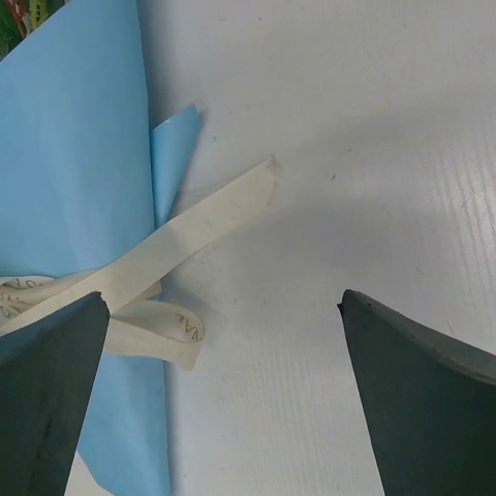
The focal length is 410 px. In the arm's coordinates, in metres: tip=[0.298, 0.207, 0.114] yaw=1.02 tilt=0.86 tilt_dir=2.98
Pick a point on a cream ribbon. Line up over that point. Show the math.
Cream ribbon: at (148, 328)
Where the gripper would land: (300, 259)
Offset right in the picture ≈ -0.085 m
Offset up in the picture ≈ -0.043 m
Picture right, in the arm's axes = (cos(yaw), sin(yaw)) = (cos(1.02), sin(1.02)) = (0.523, 0.852)
Picture up, in the arm's axes = (-sin(yaw), cos(yaw)) = (-0.852, 0.523)
Move = offset right × picture right + offset up × picture up = -0.085 × (0.523, 0.852) + (-0.043) × (-0.852, 0.523) = (-0.008, -0.095) m
Target = tip + move = (0.298, 0.207) + (-0.008, -0.095) = (0.290, 0.112) m
Length of the move = √((-0.008)² + (-0.095)²) = 0.095 m
Already lined up (within 0.02 m)? 0.095 ≥ 0.02, so no
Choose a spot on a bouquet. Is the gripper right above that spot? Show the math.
Bouquet: at (52, 183)
Where the gripper would land: (300, 259)
Offset right in the picture ≈ -0.125 m
Offset up in the picture ≈ 0.045 m
Picture right, in the arm's axes = (cos(yaw), sin(yaw)) = (cos(1.02), sin(1.02)) = (0.523, 0.852)
Picture up, in the arm's axes = (-sin(yaw), cos(yaw)) = (-0.852, 0.523)
Move = offset right × picture right + offset up × picture up = -0.125 × (0.523, 0.852) + 0.045 × (-0.852, 0.523) = (-0.104, -0.083) m
Target = tip + move = (0.298, 0.207) + (-0.104, -0.083) = (0.194, 0.124) m
Length of the move = √((-0.104)² + (-0.083)²) = 0.133 m
Lined up (within 0.02 m)? 0.133 ≥ 0.02, so no
